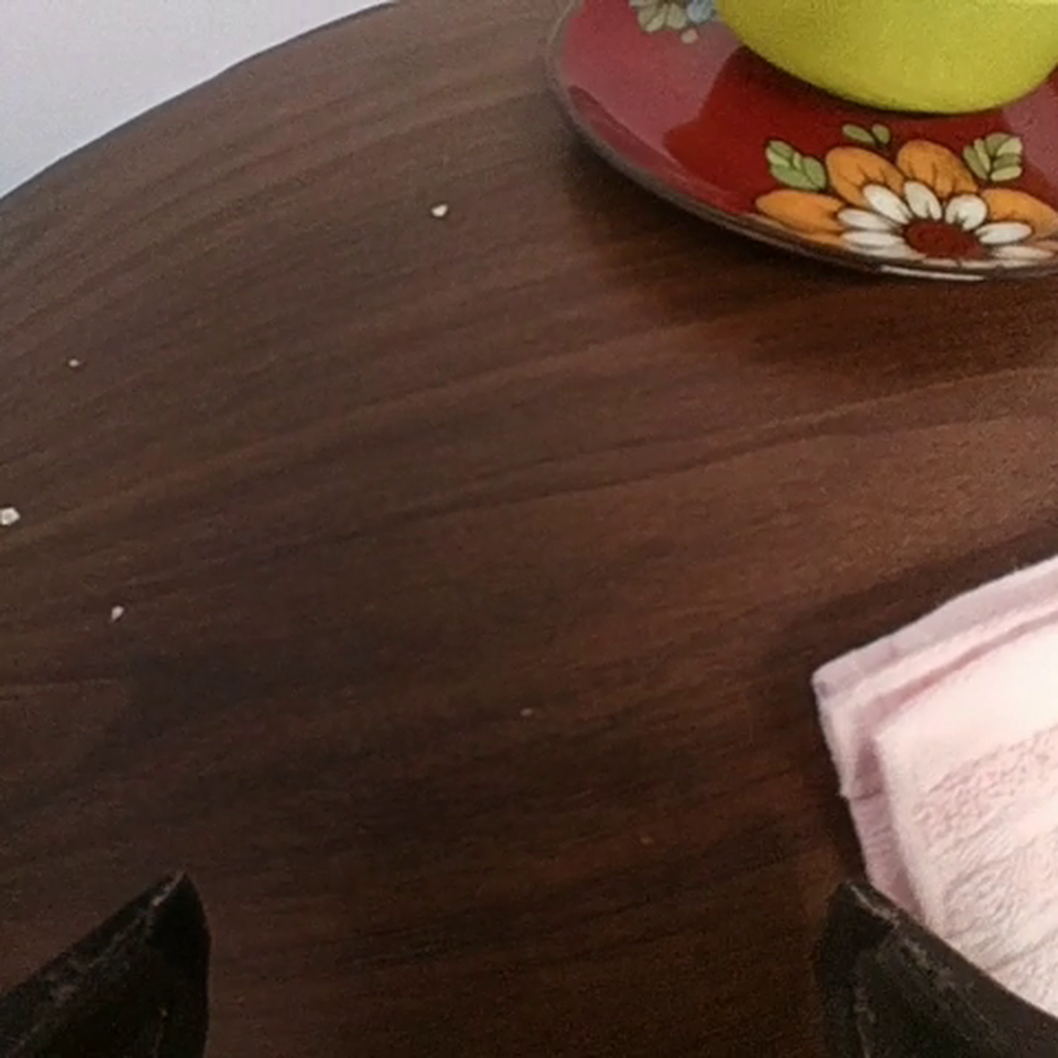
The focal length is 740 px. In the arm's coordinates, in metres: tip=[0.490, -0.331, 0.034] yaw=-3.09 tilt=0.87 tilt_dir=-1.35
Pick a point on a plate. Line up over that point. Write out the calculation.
Plate: pixel (1021, 188)
Spot straight below the gripper: (533, 926)
Error right in the picture: about 0.124 m
Error up in the picture: about 0.145 m
Picture right, in the arm's axes = (cos(yaw), sin(yaw)) = (cos(-3.09), sin(-3.09)) = (-0.999, -0.052)
Picture up, in the arm's axes = (-sin(yaw), cos(yaw)) = (0.052, -0.999)
Move = error right * picture right + error up * picture up = 0.124 * (-0.999, -0.052) + 0.145 * (0.052, -0.999) = (-0.116, -0.151) m
Target = tip + move = (0.490, -0.331) + (-0.116, -0.151) = (0.374, -0.482) m
Length of the move = sqrt((-0.116)^2 + (-0.151)^2) = 0.190 m
Lined up already (within 0.02 m)? 0.190 >= 0.02, so no
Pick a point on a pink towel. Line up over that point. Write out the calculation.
Pink towel: pixel (1010, 732)
Spot straight below the gripper: (533, 926)
Error right in the picture: about 0.075 m
Error up in the picture: about 0.023 m
Picture right, in the arm's axes = (cos(yaw), sin(yaw)) = (cos(-3.09), sin(-3.09)) = (-0.999, -0.052)
Picture up, in the arm's axes = (-sin(yaw), cos(yaw)) = (0.052, -0.999)
Move = error right * picture right + error up * picture up = 0.075 * (-0.999, -0.052) + 0.023 * (0.052, -0.999) = (-0.074, -0.027) m
Target = tip + move = (0.490, -0.331) + (-0.074, -0.027) = (0.416, -0.358) m
Length of the move = sqrt((-0.074)^2 + (-0.027)^2) = 0.079 m
Lined up already (within 0.02 m)? 0.079 >= 0.02, so no
